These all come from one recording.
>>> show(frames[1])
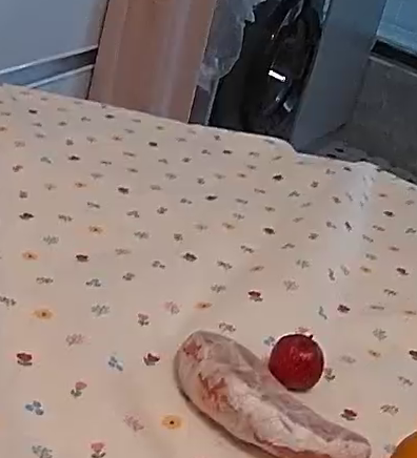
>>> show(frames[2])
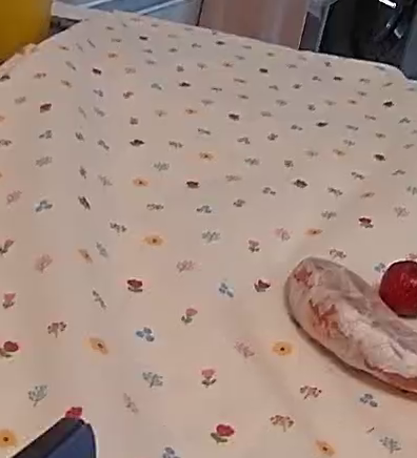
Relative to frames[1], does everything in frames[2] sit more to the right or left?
Right.
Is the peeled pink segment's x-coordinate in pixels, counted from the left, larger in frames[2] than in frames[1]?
Yes.
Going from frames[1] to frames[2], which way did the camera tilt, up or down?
Down.
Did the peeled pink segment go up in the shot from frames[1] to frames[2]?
Yes.
